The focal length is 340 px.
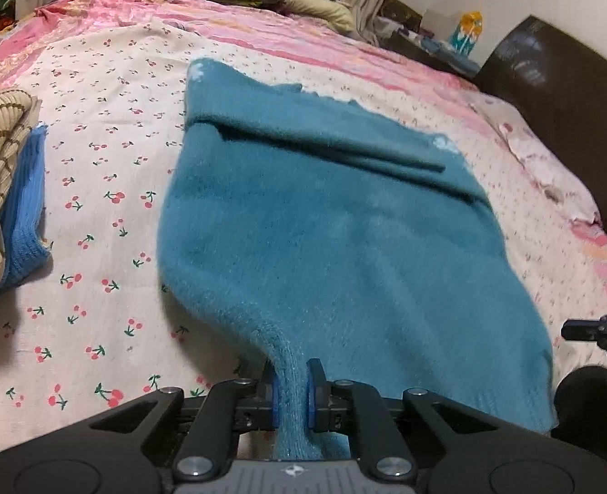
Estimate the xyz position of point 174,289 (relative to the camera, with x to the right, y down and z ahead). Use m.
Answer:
(-0.072, 0.023, 0.181)

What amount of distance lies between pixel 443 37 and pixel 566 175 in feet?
4.711

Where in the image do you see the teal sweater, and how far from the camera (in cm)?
(336, 253), 27.9 cm

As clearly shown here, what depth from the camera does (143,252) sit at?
0.736 ft

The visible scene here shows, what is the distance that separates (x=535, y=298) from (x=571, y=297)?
0.172 meters

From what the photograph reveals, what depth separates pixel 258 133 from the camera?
328 millimetres

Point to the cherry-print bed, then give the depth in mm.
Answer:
[77, 225], 215 mm

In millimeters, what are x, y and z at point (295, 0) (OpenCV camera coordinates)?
(-27, -1260, 1398)

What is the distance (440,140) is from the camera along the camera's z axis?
1.734 ft

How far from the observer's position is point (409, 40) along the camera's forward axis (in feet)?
5.332

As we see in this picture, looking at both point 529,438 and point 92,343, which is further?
point 92,343

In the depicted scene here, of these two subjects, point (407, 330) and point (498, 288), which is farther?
point (498, 288)

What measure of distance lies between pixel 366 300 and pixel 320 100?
1.198ft

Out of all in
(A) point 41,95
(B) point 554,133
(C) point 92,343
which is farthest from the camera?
(B) point 554,133

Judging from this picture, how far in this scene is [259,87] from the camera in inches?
15.58

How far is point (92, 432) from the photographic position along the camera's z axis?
2.29 inches

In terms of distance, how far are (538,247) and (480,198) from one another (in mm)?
182

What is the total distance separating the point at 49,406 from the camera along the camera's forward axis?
13.6 centimetres

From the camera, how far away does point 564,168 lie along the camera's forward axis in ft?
3.026
